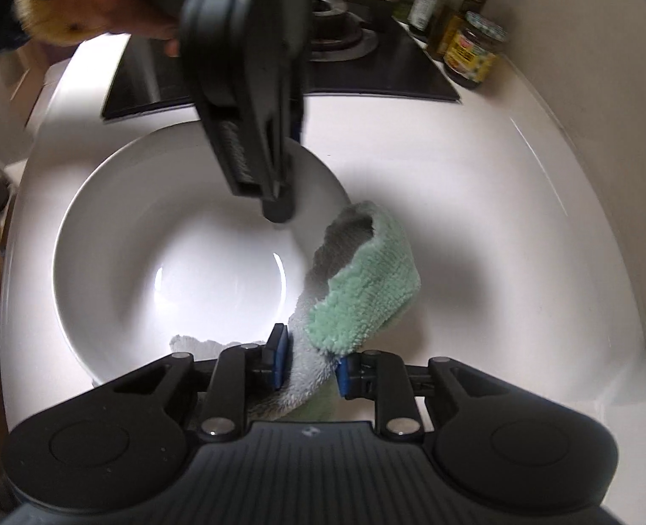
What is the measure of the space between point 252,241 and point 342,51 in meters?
0.28

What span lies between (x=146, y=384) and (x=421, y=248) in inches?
9.09

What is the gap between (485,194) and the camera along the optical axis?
0.962 feet

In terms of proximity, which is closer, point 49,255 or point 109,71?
point 49,255

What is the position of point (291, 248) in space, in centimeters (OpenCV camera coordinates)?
(-1.8, -0.8, 18.2)

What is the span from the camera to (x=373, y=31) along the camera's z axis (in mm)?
354

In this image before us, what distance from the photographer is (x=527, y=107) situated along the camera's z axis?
0.33 meters

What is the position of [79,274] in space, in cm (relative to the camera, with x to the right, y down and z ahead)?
(-12.5, 0.7, 12.8)

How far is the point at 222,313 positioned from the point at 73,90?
1.173 ft

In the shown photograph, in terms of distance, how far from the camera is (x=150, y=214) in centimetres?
16.2

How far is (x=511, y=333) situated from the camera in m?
0.24

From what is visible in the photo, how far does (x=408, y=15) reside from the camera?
1.243 feet

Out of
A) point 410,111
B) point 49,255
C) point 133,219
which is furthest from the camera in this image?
point 410,111

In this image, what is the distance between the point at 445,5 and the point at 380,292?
1.449 feet

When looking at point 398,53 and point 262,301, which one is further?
point 398,53

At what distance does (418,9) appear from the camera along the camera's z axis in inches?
13.48

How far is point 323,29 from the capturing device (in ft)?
0.95

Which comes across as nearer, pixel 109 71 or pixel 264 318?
pixel 264 318

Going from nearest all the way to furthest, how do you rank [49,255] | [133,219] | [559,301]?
[133,219]
[49,255]
[559,301]

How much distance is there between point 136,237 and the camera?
0.16 metres

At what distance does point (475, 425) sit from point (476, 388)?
2.2 cm

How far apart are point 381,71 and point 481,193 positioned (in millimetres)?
188

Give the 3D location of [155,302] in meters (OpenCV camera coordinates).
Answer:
(-0.099, 0.024, 0.169)
